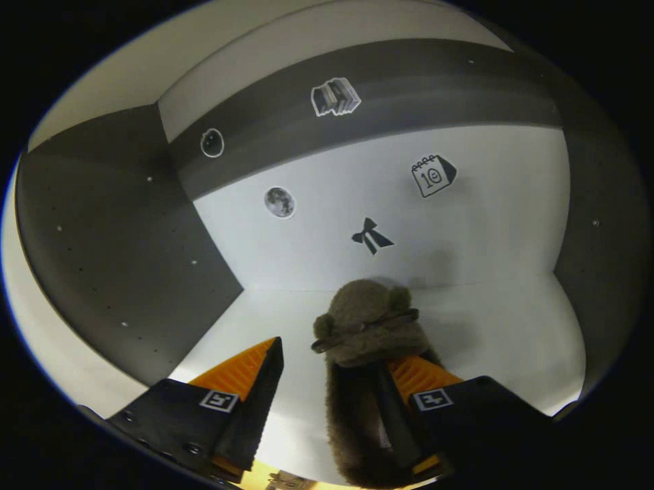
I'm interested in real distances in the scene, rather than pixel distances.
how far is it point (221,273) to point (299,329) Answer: 0.181 m.
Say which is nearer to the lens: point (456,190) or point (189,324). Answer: Point (456,190).
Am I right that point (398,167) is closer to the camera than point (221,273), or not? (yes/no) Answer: Yes.
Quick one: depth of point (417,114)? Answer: 0.146 m.
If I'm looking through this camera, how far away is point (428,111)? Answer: 0.140 m.
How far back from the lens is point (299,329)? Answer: 0.249 m.
